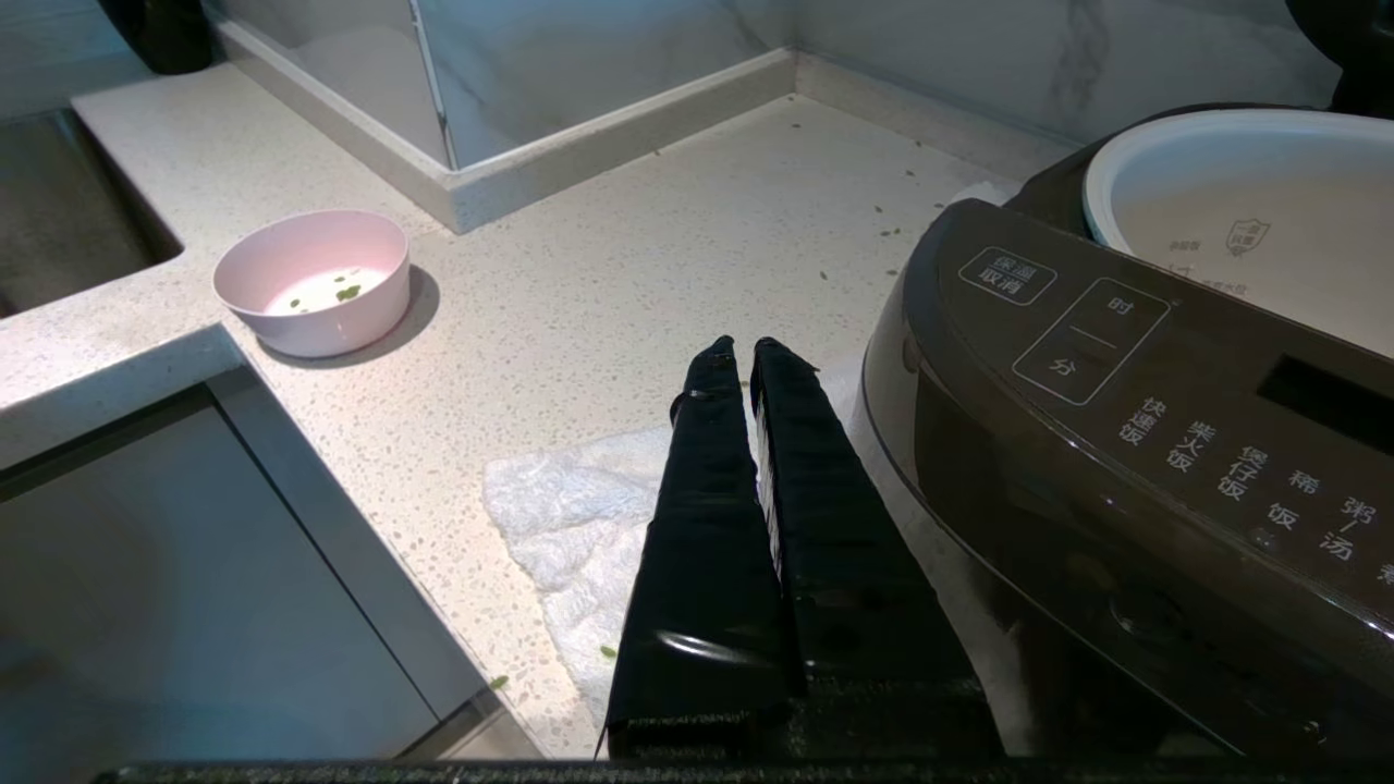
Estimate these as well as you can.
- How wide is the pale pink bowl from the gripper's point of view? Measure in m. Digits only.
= 0.115
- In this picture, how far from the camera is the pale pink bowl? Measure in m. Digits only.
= 0.487
